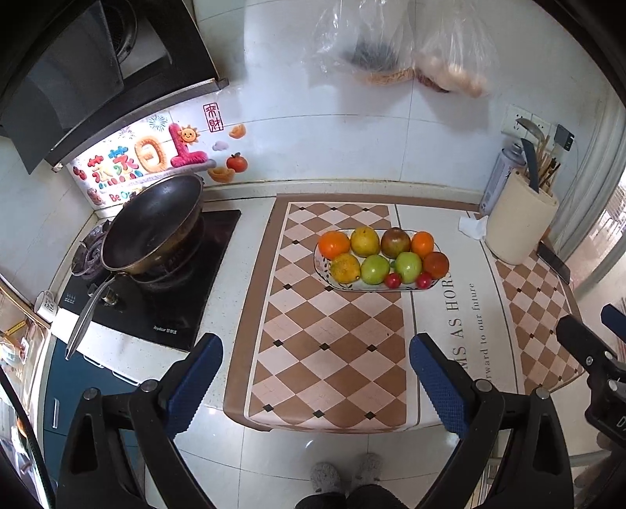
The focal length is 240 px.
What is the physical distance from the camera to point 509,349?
1.124 feet

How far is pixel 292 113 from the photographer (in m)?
0.465

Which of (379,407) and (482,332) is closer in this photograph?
(379,407)

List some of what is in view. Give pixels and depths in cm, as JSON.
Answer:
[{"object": "wok", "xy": [153, 230], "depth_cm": 52.9}, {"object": "oval white plate", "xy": [407, 288], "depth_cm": 43.9}, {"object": "dark apple", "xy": [395, 241], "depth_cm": 44.8}]

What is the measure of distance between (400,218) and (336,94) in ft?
1.105

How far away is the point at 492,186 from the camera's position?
0.488 meters

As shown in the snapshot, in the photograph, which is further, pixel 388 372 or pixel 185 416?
pixel 388 372

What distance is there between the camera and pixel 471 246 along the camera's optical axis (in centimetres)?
50.1

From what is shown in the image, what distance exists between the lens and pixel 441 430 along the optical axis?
83.1cm

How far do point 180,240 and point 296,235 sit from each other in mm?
262

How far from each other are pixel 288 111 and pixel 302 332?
47.1cm

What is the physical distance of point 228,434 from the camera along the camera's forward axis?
904 mm

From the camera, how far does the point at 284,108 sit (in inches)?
17.83

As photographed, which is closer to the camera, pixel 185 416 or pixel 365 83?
pixel 185 416

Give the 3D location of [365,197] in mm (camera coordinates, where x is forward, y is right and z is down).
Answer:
(618, 135, -183)

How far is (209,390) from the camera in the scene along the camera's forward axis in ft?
1.165

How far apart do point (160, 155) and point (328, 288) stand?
61.1 cm

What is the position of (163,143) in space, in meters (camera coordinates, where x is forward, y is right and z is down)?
(0.511, -0.426, -0.346)
